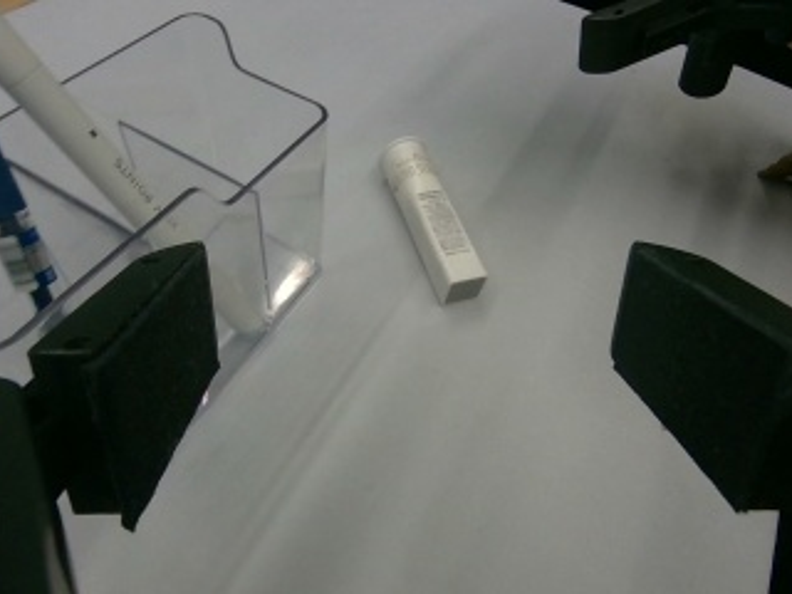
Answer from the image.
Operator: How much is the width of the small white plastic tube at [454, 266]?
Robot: 0.023 m
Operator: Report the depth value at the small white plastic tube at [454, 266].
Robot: 0.239 m
